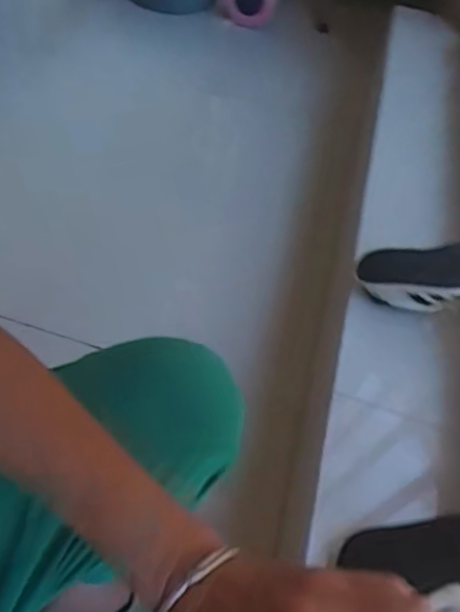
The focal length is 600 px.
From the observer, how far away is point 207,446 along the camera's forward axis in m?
0.443

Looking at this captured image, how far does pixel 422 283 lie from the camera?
0.795 meters

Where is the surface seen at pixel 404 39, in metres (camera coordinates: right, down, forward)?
(0.402, -0.629, 1.434)

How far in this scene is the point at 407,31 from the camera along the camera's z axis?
1.416 meters

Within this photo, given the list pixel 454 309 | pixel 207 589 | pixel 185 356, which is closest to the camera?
pixel 207 589

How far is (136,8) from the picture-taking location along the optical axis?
170.7cm

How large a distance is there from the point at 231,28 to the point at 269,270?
855 mm

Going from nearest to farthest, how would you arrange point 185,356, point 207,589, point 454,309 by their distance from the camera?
1. point 207,589
2. point 185,356
3. point 454,309

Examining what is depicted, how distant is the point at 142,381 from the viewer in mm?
455

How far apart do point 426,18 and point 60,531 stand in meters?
1.389

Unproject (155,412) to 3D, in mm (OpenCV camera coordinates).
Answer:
(-57, 78, 444)

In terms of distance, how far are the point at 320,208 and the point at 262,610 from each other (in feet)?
5.595

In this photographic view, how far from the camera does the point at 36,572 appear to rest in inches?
15.98

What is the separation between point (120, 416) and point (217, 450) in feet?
0.248

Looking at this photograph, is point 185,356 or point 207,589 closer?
point 207,589

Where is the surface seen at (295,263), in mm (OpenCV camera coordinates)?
(210, -148, 2049)

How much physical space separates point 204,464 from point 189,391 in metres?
0.054

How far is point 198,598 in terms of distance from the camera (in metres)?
0.300

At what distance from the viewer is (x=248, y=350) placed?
2368mm

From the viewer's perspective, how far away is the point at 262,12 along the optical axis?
1652 mm

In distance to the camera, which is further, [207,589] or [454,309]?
[454,309]

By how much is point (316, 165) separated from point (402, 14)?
1.707 ft
